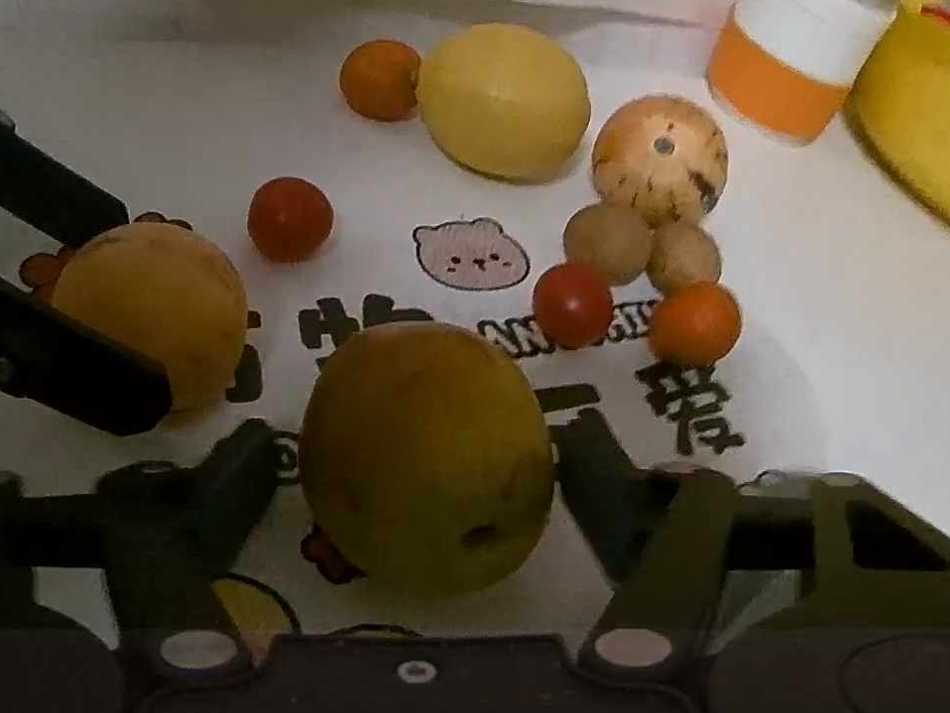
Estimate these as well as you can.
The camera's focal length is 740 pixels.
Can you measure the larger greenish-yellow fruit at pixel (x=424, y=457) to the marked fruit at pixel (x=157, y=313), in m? about 0.073m
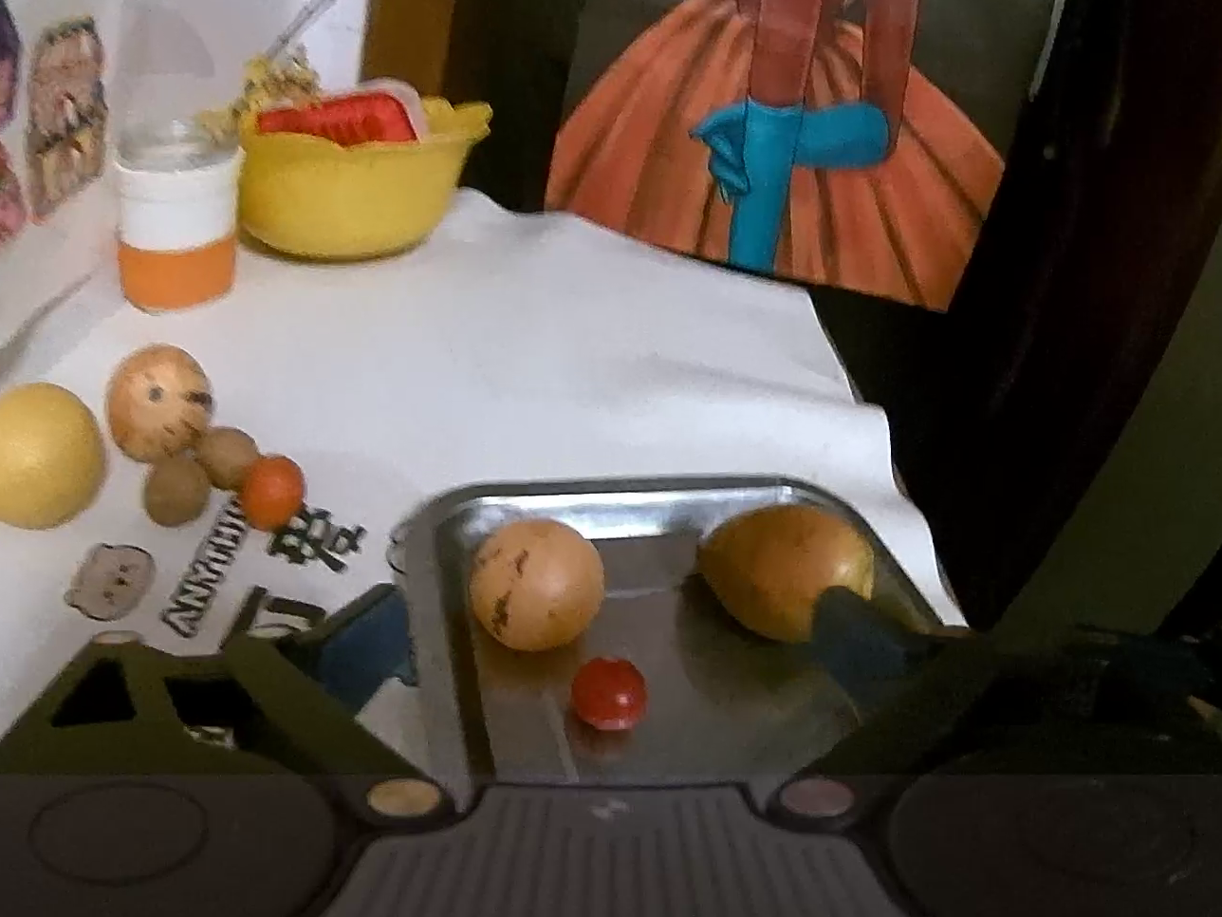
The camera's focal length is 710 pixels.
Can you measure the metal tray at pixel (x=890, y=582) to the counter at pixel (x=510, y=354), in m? about 0.248m
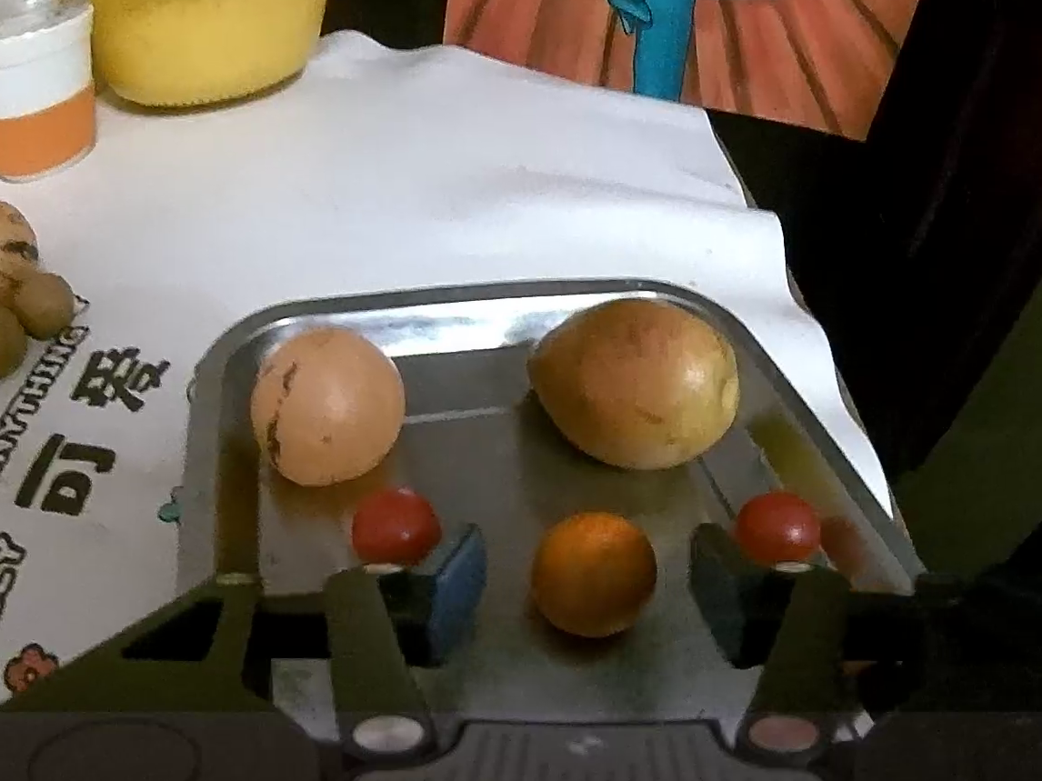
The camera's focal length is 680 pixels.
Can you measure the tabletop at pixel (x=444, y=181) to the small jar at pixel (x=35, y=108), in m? about 0.259m
